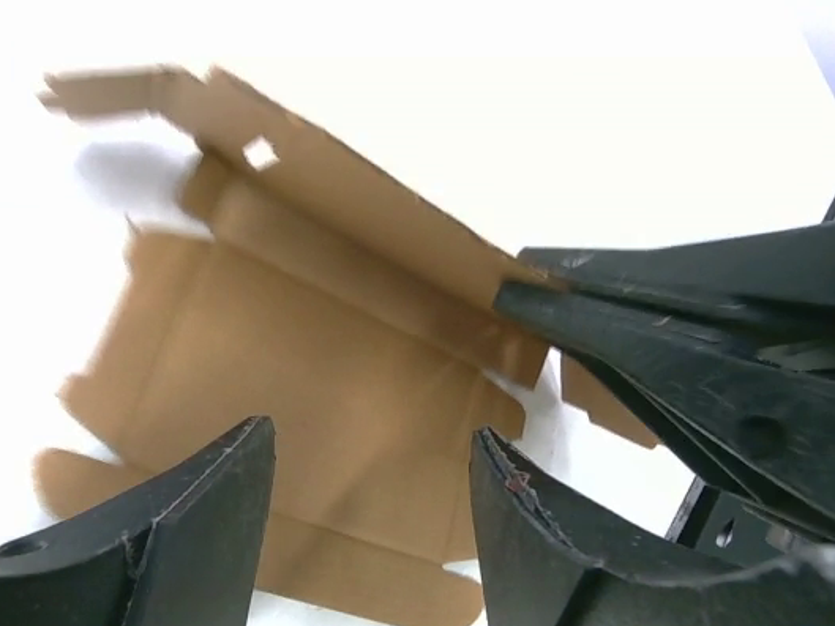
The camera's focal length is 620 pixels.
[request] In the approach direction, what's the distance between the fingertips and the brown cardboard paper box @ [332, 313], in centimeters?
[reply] 8.0 cm
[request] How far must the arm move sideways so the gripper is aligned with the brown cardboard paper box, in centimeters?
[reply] Left by 1.8 cm
